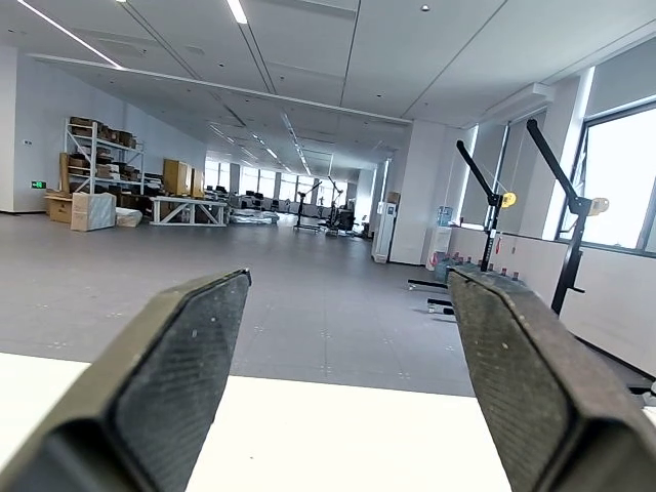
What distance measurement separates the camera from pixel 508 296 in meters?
0.07

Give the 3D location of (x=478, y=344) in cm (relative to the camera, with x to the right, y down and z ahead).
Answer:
(3.5, 2.2, 8.0)

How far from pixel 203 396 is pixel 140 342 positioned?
24 mm

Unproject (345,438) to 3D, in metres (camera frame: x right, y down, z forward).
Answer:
(0.004, 0.191, 0.334)

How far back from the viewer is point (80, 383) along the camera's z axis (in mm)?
49

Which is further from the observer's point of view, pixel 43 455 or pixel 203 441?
pixel 203 441

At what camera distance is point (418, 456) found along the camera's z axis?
0.32 m

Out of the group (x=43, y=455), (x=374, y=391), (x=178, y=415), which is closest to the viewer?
(x=43, y=455)

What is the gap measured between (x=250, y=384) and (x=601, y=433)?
1.334 feet

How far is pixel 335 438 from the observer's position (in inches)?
13.04

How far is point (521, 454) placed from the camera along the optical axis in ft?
0.21

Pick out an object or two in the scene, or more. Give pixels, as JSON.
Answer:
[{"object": "open hall", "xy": [309, 297]}]

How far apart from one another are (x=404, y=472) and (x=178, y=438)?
12.12 inches

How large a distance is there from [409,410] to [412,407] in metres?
0.01

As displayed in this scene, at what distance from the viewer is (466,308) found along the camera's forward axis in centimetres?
8.6

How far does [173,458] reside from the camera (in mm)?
61

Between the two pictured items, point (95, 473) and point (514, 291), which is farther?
point (514, 291)

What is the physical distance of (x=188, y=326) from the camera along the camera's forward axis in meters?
0.07
